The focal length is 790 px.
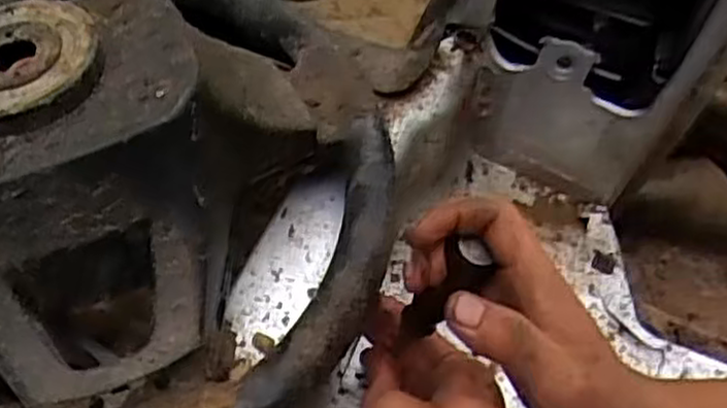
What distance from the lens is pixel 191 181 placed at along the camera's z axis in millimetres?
376

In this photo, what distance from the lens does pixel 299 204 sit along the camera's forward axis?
489 mm

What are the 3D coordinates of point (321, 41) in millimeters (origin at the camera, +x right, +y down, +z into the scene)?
(-28, -107, 518)

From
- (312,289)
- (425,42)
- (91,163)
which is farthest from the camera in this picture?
(425,42)

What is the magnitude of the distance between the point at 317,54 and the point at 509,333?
0.25 meters

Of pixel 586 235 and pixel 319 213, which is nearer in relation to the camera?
pixel 319 213

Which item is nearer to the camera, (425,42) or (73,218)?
(73,218)

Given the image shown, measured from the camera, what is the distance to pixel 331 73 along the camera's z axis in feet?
1.68

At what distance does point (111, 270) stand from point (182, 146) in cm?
7.3

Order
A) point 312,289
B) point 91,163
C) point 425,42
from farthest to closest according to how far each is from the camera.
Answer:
point 425,42, point 312,289, point 91,163

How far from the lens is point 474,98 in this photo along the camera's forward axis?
62.3 centimetres

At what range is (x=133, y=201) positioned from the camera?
36.4 cm

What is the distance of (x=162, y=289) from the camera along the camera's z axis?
1.220 feet

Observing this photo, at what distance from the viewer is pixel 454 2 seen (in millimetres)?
613

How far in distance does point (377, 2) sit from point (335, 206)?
1729 mm

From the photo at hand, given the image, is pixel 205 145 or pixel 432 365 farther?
pixel 432 365

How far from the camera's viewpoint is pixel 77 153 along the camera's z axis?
35.0 cm

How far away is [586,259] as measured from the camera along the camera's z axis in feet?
2.10

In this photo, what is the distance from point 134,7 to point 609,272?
41.5 centimetres

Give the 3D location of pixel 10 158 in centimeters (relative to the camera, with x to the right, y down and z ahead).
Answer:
(-16.4, -2.1, 34.8)

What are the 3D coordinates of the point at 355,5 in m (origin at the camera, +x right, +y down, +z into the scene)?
(-0.025, -0.527, 2.101)

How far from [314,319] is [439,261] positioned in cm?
7.1

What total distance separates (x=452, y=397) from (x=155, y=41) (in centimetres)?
24.4
